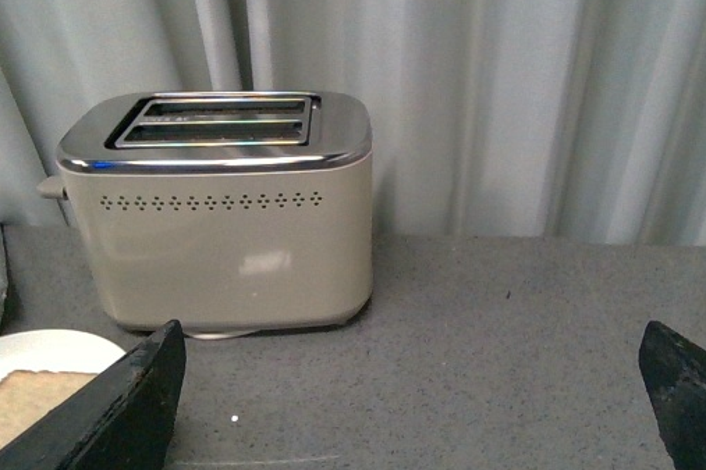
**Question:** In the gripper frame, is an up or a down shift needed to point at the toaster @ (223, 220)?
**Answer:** down

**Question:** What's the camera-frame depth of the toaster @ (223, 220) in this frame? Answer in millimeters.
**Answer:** 427 mm

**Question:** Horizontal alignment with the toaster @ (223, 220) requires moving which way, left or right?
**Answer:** left

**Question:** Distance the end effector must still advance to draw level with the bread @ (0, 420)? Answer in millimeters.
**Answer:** 144 mm

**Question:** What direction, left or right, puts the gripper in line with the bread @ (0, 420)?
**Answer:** left

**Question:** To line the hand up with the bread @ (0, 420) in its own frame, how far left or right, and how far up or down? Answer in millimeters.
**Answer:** left 221 mm; down 203 mm

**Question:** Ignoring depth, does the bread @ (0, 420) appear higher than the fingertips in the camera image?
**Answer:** no

